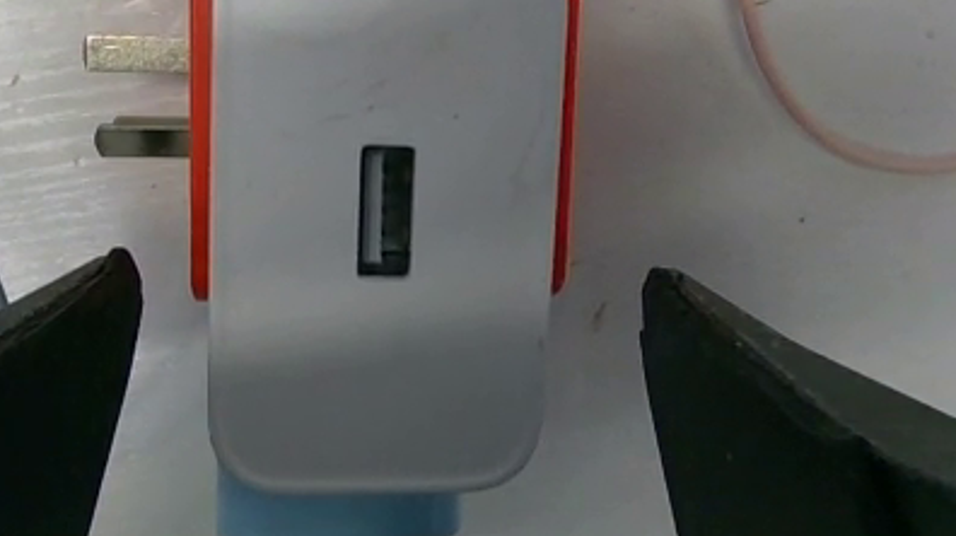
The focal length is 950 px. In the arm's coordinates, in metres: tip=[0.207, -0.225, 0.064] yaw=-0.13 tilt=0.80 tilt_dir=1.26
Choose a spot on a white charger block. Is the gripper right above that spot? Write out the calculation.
White charger block: pixel (389, 39)
Spot straight below the gripper: (388, 284)
Error right in the image ~ -0.008 m
Error up in the image ~ 0.036 m
Image right, in the arm's axes = (cos(yaw), sin(yaw)) = (cos(-0.13), sin(-0.13)) = (0.992, -0.130)
Image up, in the arm's axes = (-sin(yaw), cos(yaw)) = (0.130, 0.992)
Move = error right * image right + error up * image up = -0.008 * (0.992, -0.130) + 0.036 * (0.130, 0.992) = (-0.003, 0.037) m
New position = tip + move = (0.207, -0.225) + (-0.003, 0.037) = (0.204, -0.188) m
Distance to move = sqrt((-0.003)**2 + 0.037**2) = 0.037 m
Lined up (within 0.02 m)? 0.037 >= 0.02, so no
